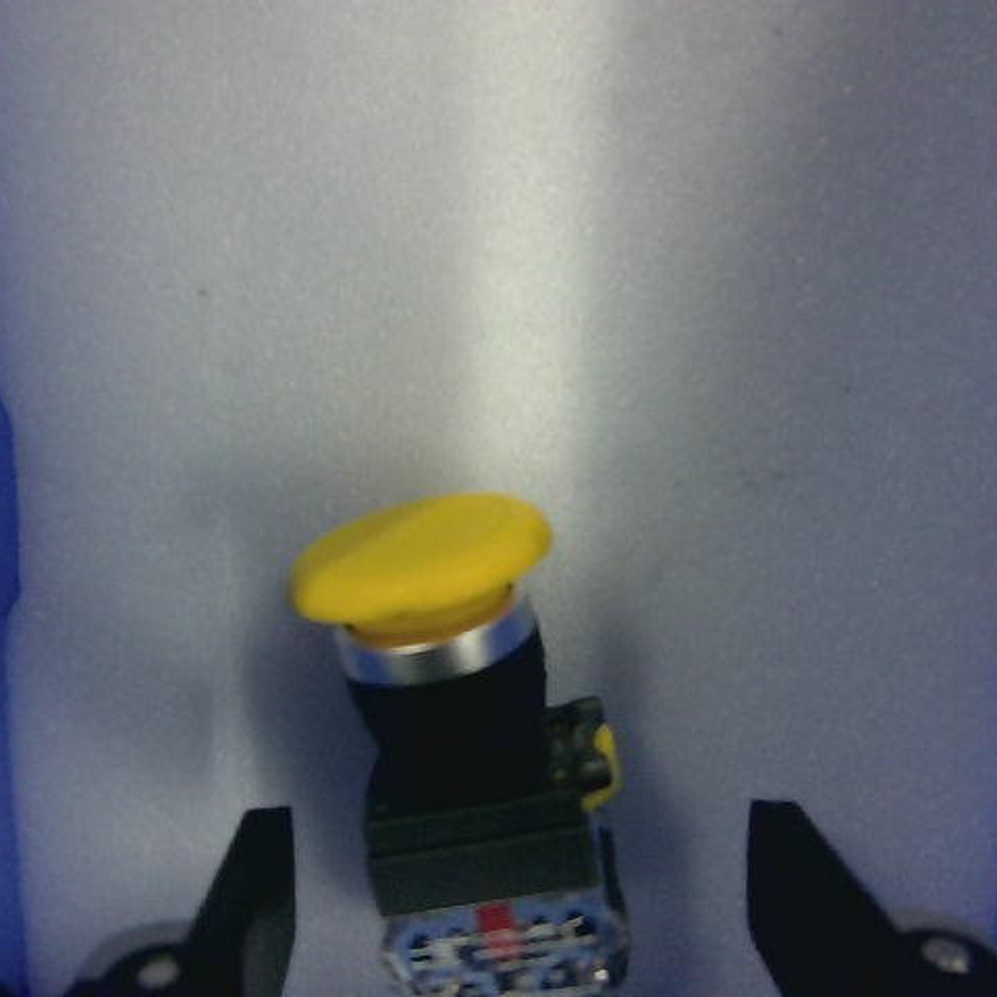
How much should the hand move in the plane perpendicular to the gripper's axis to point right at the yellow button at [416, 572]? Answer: 1.6 centimetres left, 5.0 centimetres up
